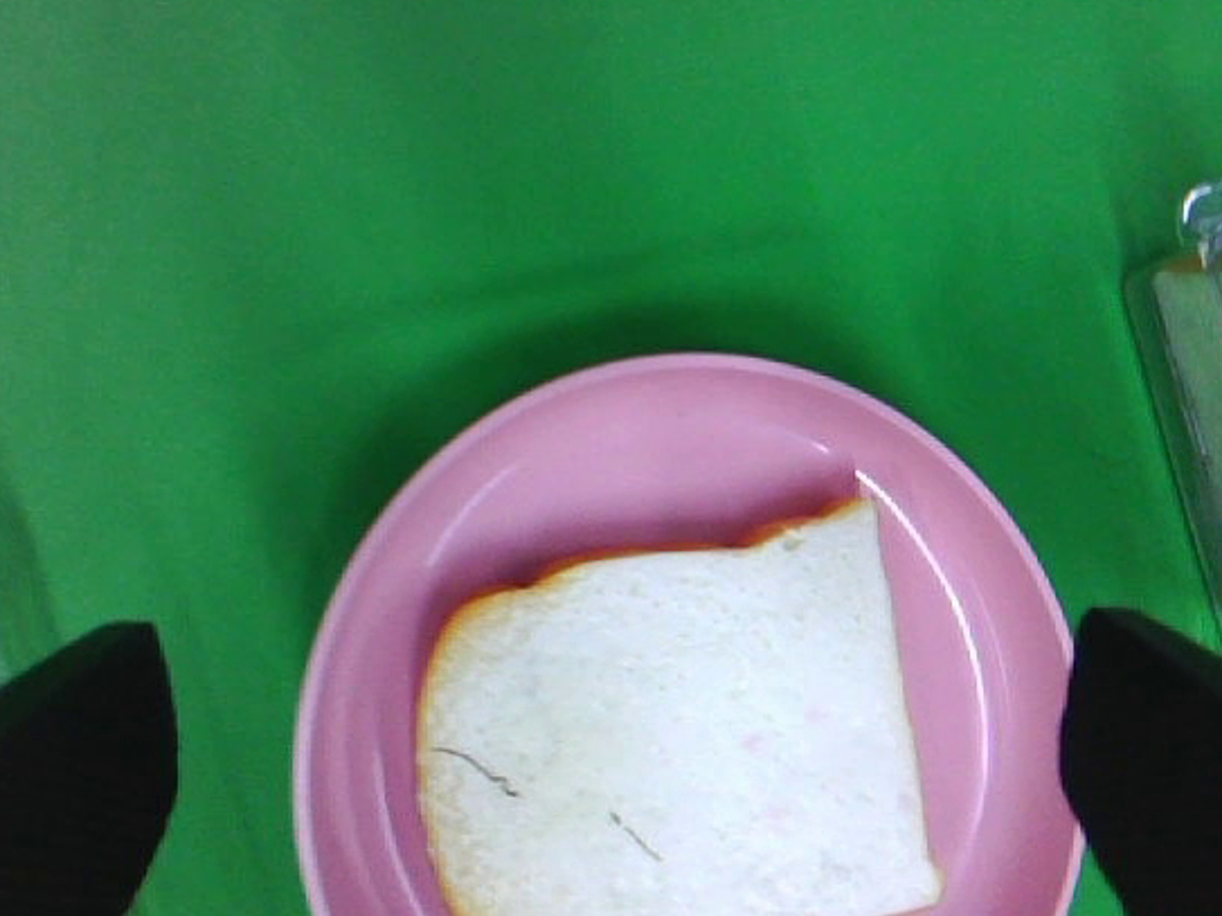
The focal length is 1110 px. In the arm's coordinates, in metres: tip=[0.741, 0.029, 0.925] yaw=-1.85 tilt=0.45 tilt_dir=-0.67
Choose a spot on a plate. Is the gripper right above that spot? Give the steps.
Plate: at (660, 451)
Going straight down, the gripper lands at: (482, 552)
Error right in the image ≈ 0.049 m
Error up in the image ≈ 0.029 m
Image right, in the arm's axes = (cos(yaw), sin(yaw)) = (cos(-1.85), sin(-1.85)) = (-0.276, -0.961)
Image up, in the arm's axes = (-sin(yaw), cos(yaw)) = (0.961, -0.276)
Move = error right × image right + error up × image up = 0.049 × (-0.276, -0.961) + 0.029 × (0.961, -0.276) = (0.014, -0.055) m
Target = tip + move = (0.741, 0.029) + (0.014, -0.055) = (0.755, -0.026) m
Distance to move = √(0.014² + (-0.055)²) = 0.057 m
Lined up (within 0.02 m)? 0.057 ≥ 0.02, so no
